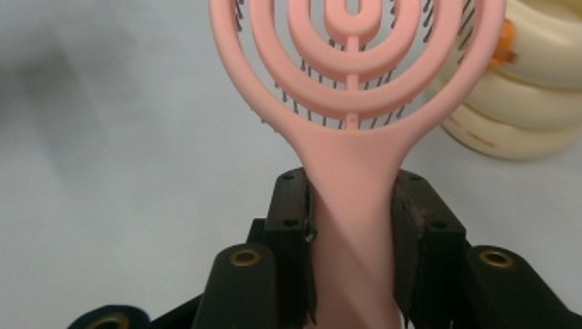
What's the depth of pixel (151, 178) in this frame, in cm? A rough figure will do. Close to 25 centimeters.
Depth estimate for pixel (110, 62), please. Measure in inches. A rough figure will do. Close to 13 inches.
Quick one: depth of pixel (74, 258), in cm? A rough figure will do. Roughly 23 centimeters from the viewpoint.
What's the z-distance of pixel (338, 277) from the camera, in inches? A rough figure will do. Close to 3 inches.
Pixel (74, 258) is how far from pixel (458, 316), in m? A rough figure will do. I'd say 0.23 meters.
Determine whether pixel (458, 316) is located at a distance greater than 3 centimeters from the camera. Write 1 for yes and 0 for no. 1
